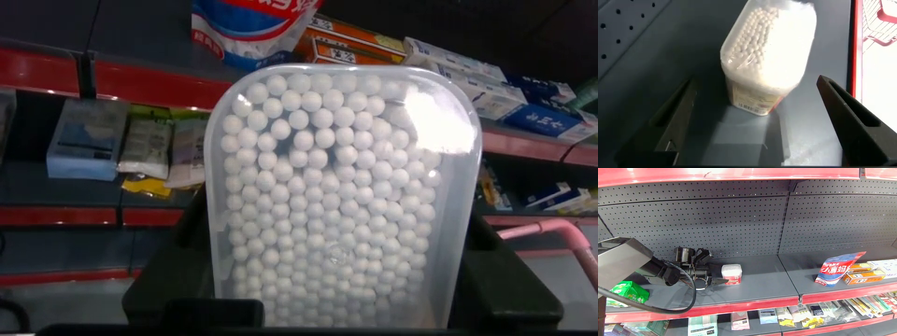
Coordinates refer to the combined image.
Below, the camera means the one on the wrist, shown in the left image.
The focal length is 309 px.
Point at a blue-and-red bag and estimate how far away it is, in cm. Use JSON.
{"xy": [252, 23], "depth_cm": 33.7}
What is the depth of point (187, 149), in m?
0.714
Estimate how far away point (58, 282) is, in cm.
95.5
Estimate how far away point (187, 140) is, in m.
0.728
